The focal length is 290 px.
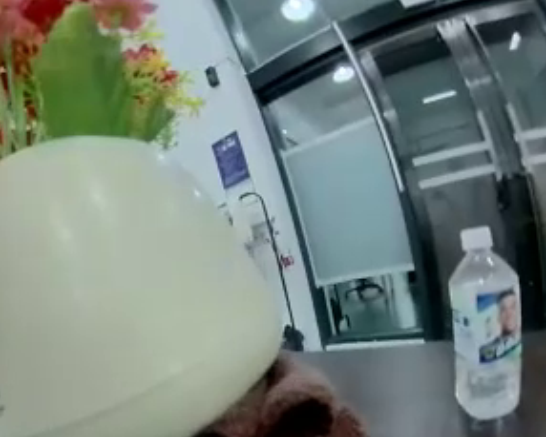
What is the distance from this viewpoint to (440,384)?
13.66 inches

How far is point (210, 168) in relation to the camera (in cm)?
271.7

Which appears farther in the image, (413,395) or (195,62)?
(195,62)

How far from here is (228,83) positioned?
8.713ft

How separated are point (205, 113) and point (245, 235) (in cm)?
126.5

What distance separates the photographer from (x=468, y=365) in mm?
289

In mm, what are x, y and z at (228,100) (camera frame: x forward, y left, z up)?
(2661, 364, 1069)

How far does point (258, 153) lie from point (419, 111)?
1290mm

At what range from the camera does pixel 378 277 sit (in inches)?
99.34

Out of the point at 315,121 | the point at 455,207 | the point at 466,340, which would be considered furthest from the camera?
the point at 315,121

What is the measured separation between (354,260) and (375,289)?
0.353 metres

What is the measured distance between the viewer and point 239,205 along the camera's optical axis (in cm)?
234.1

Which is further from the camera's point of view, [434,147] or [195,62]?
[195,62]

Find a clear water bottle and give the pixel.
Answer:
(485, 329)

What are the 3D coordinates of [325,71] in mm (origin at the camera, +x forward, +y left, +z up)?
(2645, -478, 1294)

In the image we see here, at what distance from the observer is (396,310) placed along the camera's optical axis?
95.32 inches

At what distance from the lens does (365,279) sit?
2563 mm

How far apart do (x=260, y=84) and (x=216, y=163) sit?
0.846m
